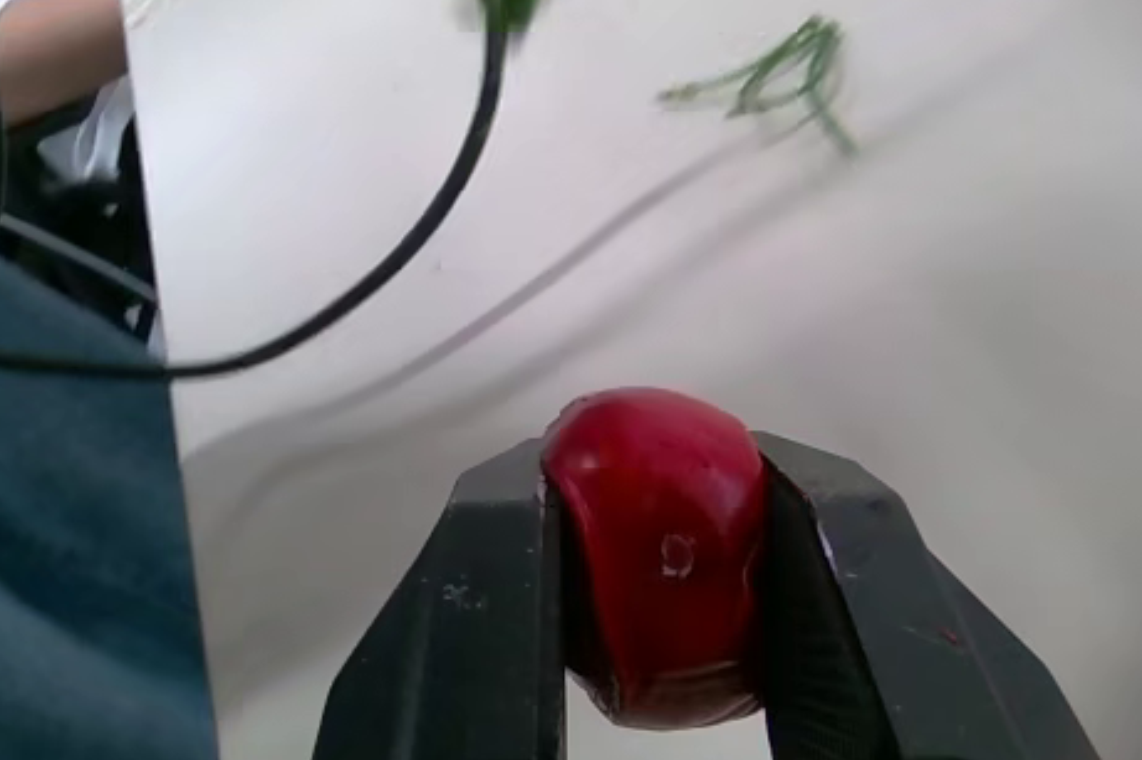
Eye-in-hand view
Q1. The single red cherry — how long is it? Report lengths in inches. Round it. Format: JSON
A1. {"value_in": 1}

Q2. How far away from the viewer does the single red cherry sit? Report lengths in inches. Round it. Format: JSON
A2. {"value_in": 3}

